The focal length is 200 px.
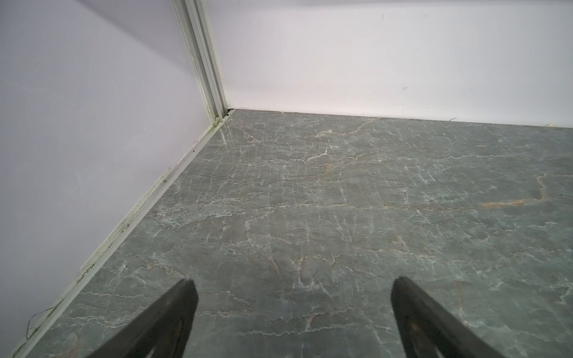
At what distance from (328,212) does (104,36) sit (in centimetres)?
34.2

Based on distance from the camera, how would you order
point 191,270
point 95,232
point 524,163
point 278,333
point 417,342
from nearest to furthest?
point 417,342 < point 278,333 < point 191,270 < point 95,232 < point 524,163

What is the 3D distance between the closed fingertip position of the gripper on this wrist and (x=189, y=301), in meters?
0.04

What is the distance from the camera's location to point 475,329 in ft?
0.52

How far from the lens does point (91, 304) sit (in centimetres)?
18.8

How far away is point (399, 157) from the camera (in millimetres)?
311

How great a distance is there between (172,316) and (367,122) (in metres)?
0.39

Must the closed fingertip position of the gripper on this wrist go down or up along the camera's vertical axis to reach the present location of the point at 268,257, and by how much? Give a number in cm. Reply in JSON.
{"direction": "down", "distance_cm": 2.8}

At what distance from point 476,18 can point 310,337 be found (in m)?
0.47

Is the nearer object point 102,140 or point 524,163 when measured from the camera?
point 102,140

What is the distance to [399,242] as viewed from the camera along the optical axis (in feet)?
0.70

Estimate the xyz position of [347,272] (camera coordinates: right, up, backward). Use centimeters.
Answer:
(5.6, -8.7, -19.5)

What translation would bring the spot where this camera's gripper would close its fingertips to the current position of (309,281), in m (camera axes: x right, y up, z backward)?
(0.019, -0.042, -0.097)

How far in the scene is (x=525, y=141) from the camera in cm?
31.8

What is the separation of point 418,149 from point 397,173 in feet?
0.24

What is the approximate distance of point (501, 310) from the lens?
166 millimetres

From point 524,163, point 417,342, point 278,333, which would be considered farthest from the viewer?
point 524,163

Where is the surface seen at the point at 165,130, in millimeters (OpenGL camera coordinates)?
(-209, 73, -338)

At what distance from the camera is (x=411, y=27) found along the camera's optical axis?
0.33m

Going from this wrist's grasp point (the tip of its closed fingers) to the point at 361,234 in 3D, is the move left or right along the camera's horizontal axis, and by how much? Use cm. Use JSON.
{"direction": "right", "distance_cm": 8.0}

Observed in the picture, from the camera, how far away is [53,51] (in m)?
0.20

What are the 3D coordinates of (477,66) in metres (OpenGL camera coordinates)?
(0.319, 0.176, -0.342)

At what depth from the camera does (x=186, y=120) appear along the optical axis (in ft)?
1.25

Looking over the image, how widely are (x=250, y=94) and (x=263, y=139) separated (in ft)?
0.48

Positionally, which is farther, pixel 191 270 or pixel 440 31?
pixel 440 31

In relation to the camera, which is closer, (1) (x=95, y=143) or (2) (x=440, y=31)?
(1) (x=95, y=143)
